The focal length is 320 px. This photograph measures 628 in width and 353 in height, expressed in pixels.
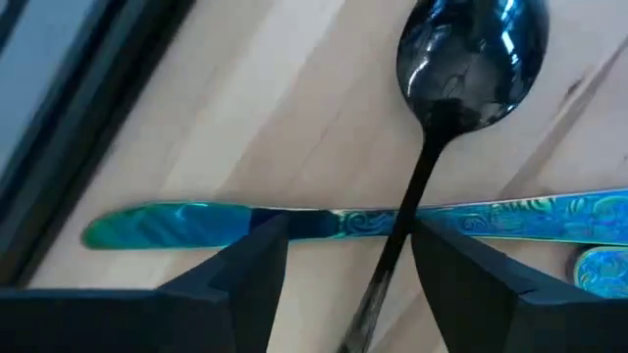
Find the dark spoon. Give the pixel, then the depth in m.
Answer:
(461, 68), 0.107 m

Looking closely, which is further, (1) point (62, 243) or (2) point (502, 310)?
(1) point (62, 243)

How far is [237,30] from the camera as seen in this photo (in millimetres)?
138

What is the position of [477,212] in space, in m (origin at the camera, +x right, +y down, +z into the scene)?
(0.059, 0.012, 0.116)

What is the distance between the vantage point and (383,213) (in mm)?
122

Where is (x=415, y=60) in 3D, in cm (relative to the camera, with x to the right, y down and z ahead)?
(3.5, -4.2, 11.2)

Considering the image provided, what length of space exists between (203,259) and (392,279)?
3.28 inches

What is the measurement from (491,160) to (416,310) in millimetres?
66

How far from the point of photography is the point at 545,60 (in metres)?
0.12

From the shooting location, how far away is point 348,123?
12.9cm

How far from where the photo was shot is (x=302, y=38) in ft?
0.43

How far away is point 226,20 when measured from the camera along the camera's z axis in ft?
0.45

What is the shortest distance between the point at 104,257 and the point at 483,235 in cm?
16.9

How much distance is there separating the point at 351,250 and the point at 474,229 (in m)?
0.05

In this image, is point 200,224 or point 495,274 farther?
point 200,224

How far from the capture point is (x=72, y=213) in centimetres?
15.1

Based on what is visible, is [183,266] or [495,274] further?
[183,266]

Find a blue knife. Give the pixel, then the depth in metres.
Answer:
(196, 225), 0.133 metres

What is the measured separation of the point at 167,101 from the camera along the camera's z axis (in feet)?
0.47
